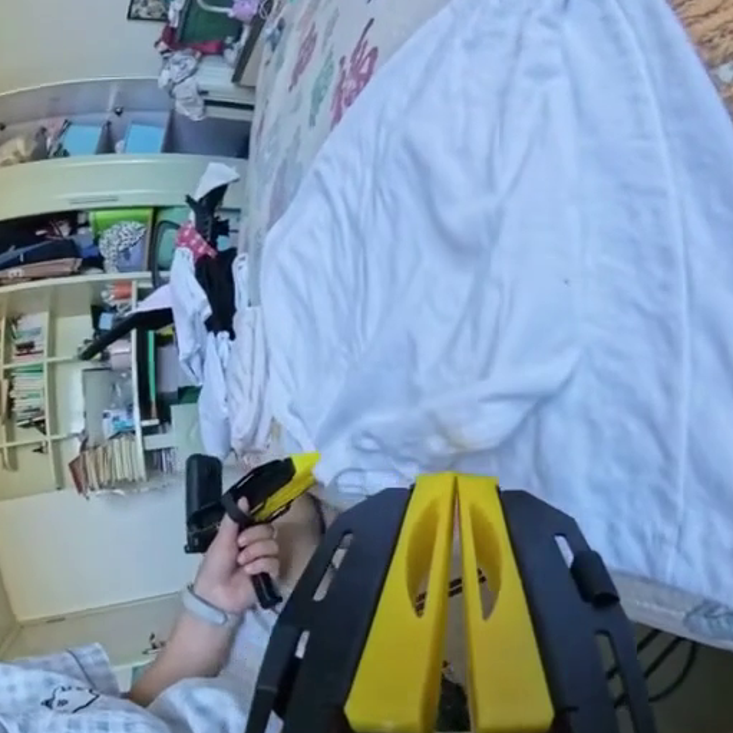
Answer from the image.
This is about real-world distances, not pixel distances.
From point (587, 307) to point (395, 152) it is 22 centimetres.
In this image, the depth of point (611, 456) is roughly 13 centimetres.
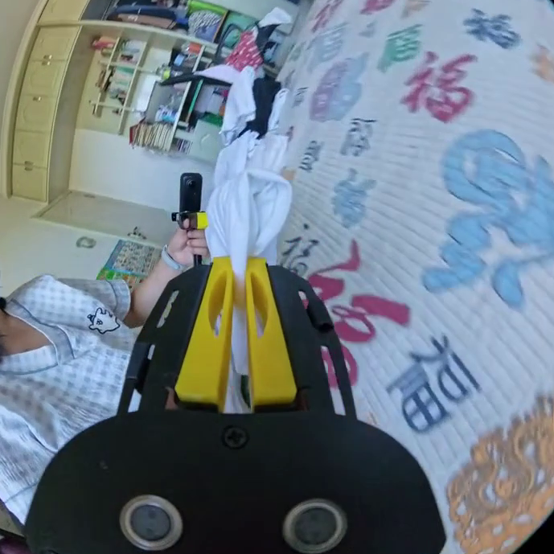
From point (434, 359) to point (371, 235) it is 18 centimetres.
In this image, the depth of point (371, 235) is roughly 30 centimetres.
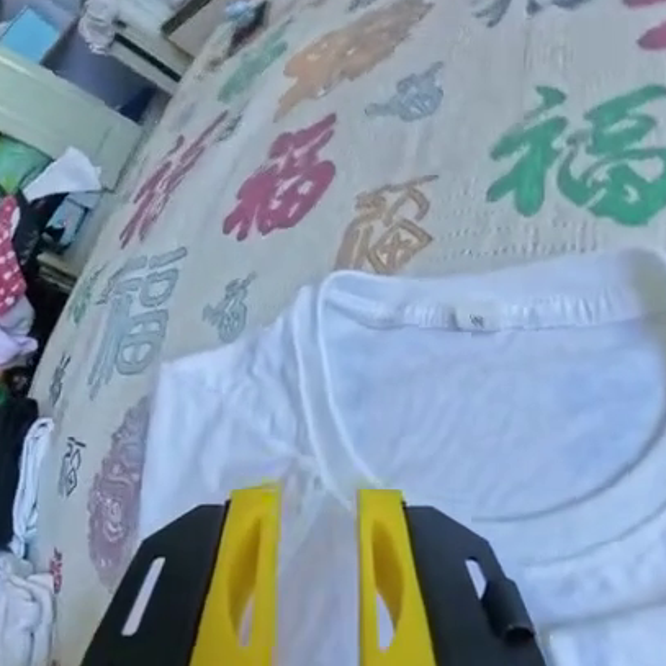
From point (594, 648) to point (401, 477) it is 11 centimetres.
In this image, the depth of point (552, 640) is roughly 12 centimetres.
